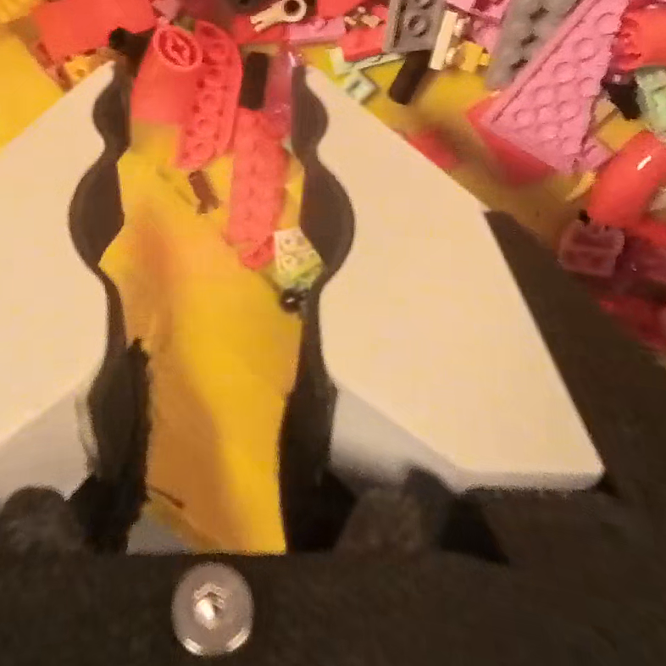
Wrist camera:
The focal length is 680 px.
I need to know: is the surface at x=431, y=456 nearer the camera than the red curved plate at x=213, y=105 is?
A: Yes
B: No
A
Which one is more in the foreground, the surface at x=491, y=113 or the surface at x=124, y=582?
A: the surface at x=491, y=113
B: the surface at x=124, y=582
B
Assess if the surface at x=245, y=586 is at a larger distance from the camera than the surface at x=259, y=38.
A: No
B: Yes
A
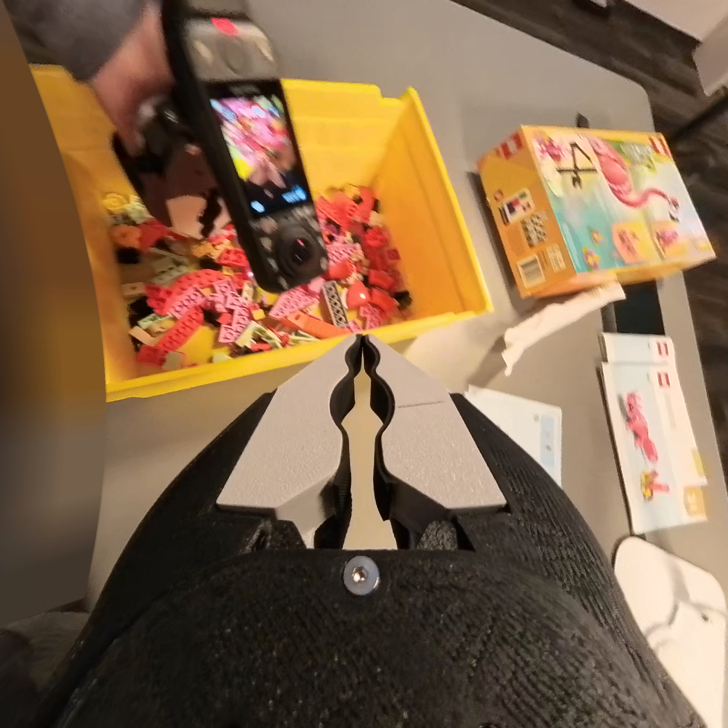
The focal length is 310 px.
I need to know: is the yellow bin at x=433, y=220 nearer the camera than the grey table at x=492, y=71 is?
A: Yes
B: No
A
Which one is more in the foreground, the picture box at x=590, y=212 or the surface at x=82, y=621?
A: the surface at x=82, y=621
B: the picture box at x=590, y=212
A
Assess if the surface at x=473, y=422 is at a larger distance from the camera than the surface at x=651, y=598.
A: No
B: Yes
A
